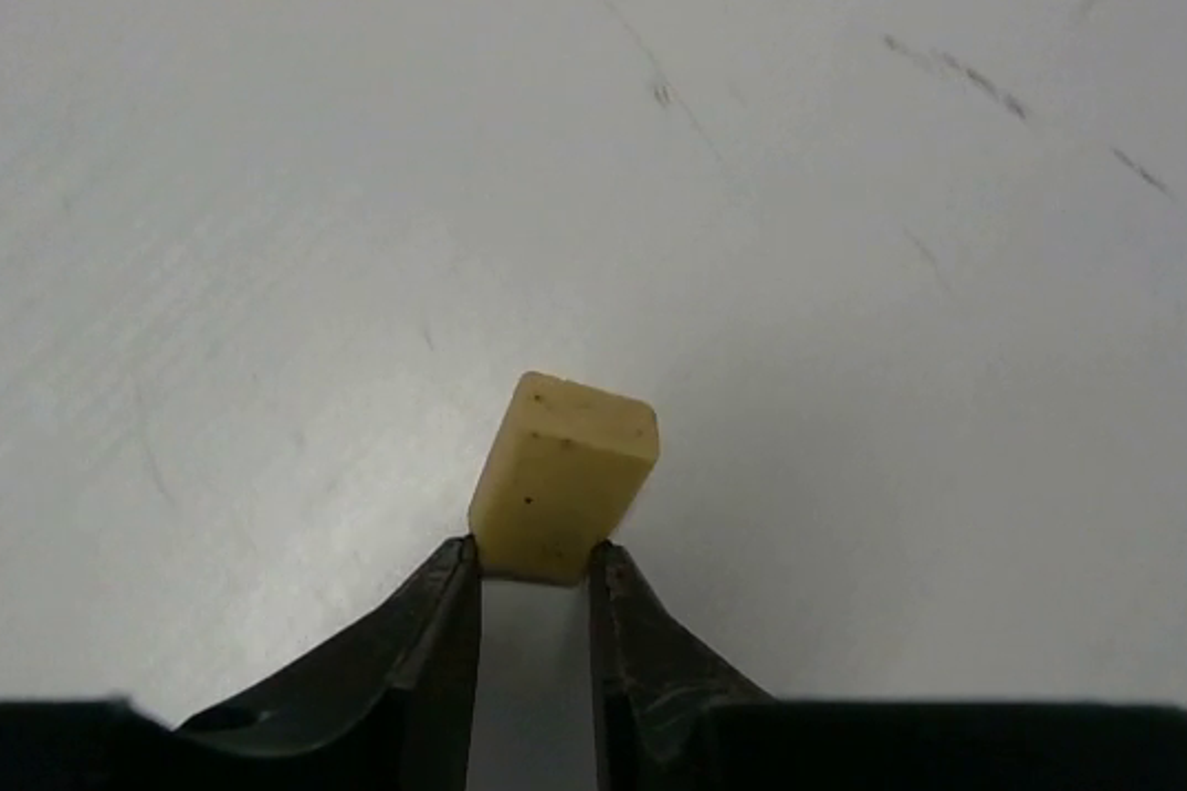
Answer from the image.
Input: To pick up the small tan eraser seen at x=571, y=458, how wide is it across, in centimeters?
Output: 2.2 cm
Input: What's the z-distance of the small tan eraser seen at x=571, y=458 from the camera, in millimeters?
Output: 124 mm
